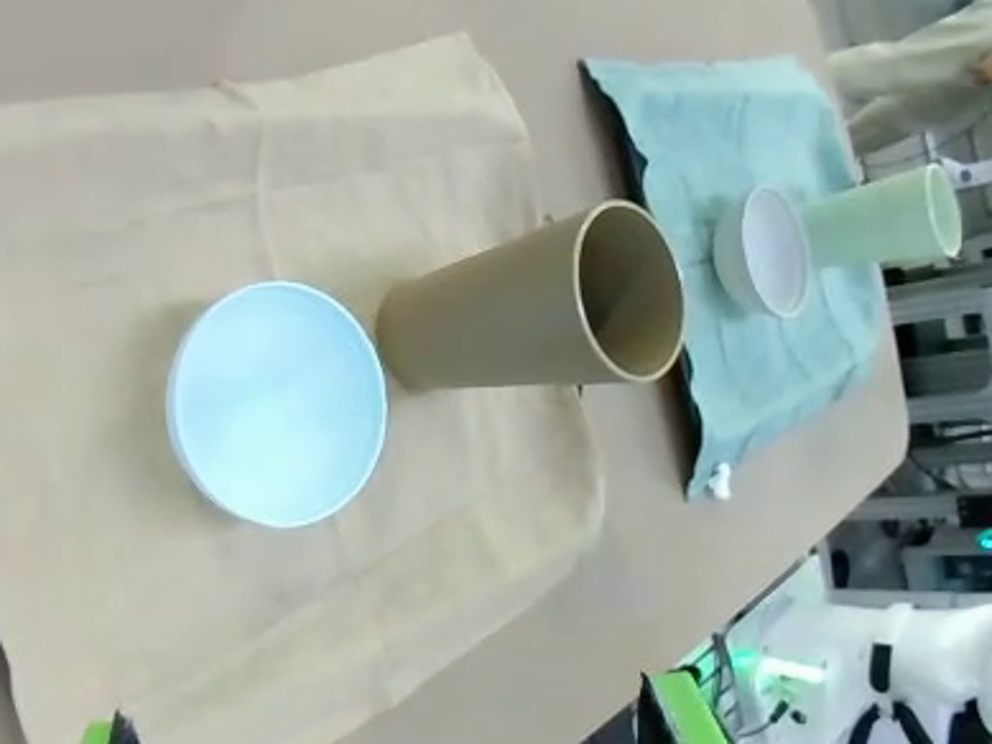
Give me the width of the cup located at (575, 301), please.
around 7.2 cm
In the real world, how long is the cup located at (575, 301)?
around 16.3 cm
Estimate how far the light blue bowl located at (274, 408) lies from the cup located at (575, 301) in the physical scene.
around 14.8 cm
